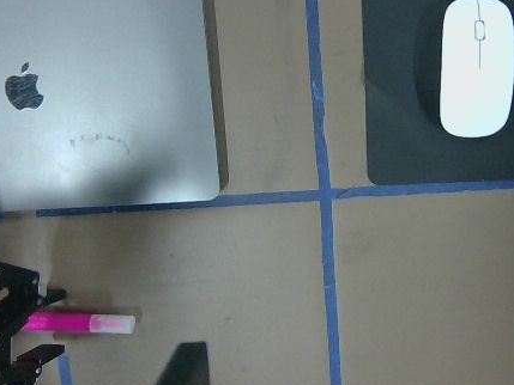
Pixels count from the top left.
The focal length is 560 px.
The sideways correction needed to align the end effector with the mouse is 101 mm to the right.
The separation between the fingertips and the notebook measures 387 mm.
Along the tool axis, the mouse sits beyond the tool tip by 293 mm.
